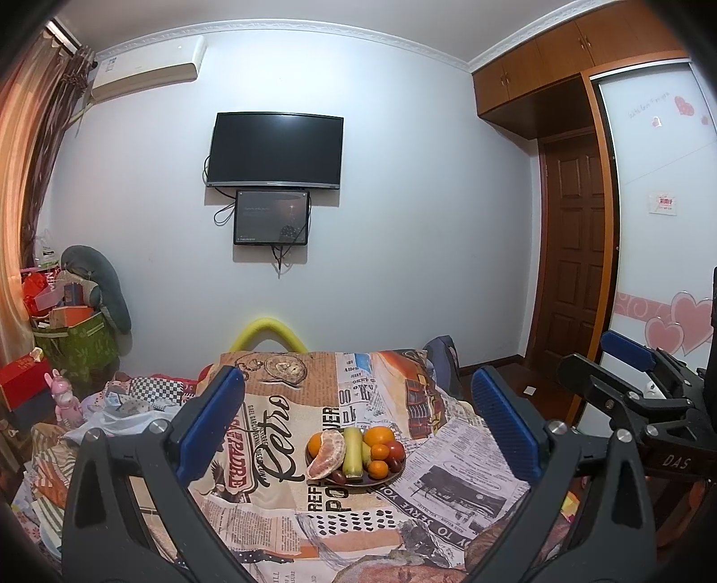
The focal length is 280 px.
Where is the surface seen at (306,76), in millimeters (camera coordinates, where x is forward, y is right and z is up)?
(1306, -321, 1307)

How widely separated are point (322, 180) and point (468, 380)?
5.762 ft

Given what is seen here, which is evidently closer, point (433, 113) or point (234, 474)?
point (234, 474)

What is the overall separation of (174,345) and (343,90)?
6.093 ft

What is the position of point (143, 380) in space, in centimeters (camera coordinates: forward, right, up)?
(75.0, -80.3, -34.2)

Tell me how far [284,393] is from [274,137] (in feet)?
4.177

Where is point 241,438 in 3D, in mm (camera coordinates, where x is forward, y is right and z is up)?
(480, -247, -314)

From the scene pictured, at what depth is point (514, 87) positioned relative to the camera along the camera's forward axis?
1.243 meters

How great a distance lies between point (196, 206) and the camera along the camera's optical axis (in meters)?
1.276

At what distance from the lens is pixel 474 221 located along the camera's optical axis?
1.816m

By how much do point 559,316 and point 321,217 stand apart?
6.383 feet

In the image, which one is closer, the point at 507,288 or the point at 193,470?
the point at 193,470

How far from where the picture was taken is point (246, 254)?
1410mm

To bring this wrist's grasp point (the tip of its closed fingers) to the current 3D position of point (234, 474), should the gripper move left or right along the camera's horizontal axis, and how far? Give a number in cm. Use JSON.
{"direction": "left", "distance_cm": 22.4}

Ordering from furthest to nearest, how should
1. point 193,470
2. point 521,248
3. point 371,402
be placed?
point 521,248 > point 371,402 > point 193,470

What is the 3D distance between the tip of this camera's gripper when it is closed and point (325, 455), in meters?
0.382

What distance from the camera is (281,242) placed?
1.380 m

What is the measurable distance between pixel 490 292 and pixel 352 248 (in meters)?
1.162

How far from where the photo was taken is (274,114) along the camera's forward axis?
124.4cm

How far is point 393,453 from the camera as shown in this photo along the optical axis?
442mm

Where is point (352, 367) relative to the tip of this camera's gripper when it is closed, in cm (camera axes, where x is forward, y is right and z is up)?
(69.9, -1.9, -20.8)

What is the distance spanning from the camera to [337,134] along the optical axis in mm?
1372

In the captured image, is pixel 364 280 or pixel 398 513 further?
pixel 364 280

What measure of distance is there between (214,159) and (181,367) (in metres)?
1.216

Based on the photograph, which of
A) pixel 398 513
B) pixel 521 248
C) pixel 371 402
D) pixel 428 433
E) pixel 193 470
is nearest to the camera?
pixel 193 470

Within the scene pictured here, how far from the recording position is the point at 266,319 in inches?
58.23

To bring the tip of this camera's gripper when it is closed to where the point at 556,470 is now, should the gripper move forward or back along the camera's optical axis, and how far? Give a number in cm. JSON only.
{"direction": "back", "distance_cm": 8.3}
